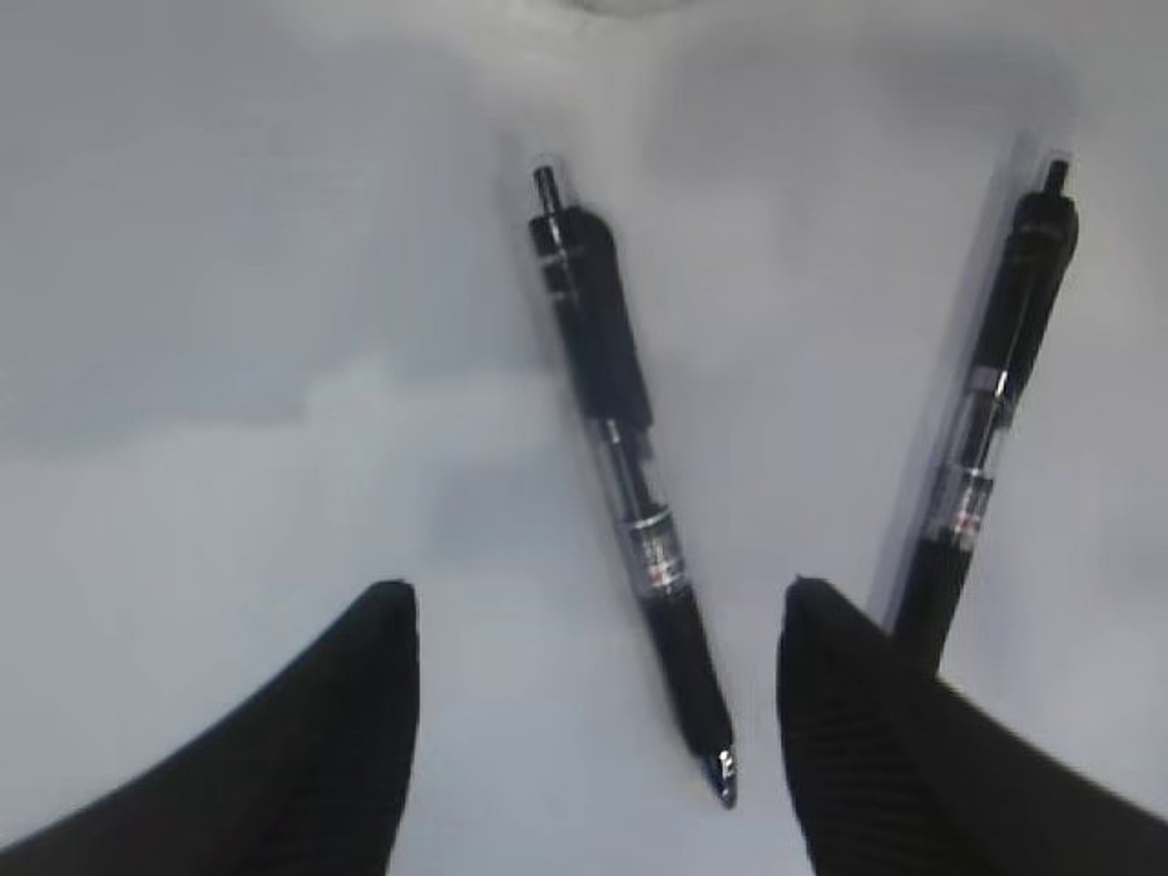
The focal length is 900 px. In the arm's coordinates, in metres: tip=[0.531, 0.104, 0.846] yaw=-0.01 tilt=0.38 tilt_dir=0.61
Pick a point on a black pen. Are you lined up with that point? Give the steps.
Black pen: at (570, 236)
Going straight down, the gripper lands at: (493, 512)
Offset right in the picture ≈ 0.015 m
Offset up in the picture ≈ 0.057 m
Picture right, in the arm's axes = (cos(yaw), sin(yaw)) = (cos(-0.01), sin(-0.01)) = (1.000, -0.010)
Picture up, in the arm's axes = (-sin(yaw), cos(yaw)) = (0.010, 1.000)
Move = offset right * picture right + offset up * picture up = 0.015 * (1.000, -0.010) + 0.057 * (0.010, 1.000) = (0.016, 0.057) m
Target = tip + move = (0.531, 0.104) + (0.016, 0.057) = (0.547, 0.161) m
Distance to move = sqrt(0.016^2 + 0.057^2) = 0.059 m
Lined up (within 0.02 m)? 0.059 >= 0.02, so no
